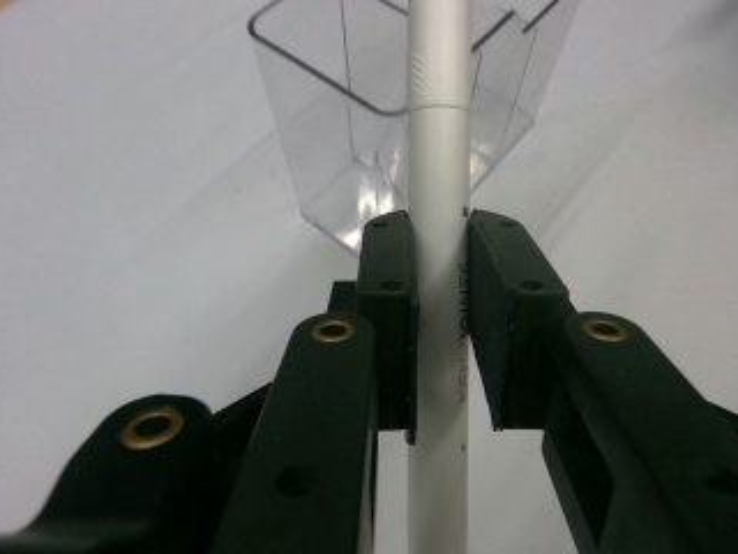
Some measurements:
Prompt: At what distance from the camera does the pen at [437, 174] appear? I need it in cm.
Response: Approximately 9.0 centimetres.

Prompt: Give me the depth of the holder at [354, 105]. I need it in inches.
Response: 5.7 inches, roughly.

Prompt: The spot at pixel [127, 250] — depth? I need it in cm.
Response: The depth is 24.4 centimetres.

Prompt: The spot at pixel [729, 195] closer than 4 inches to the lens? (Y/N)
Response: N

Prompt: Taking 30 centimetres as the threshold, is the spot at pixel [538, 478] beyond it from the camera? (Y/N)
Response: N

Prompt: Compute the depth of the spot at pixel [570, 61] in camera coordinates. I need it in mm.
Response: About 288 millimetres.

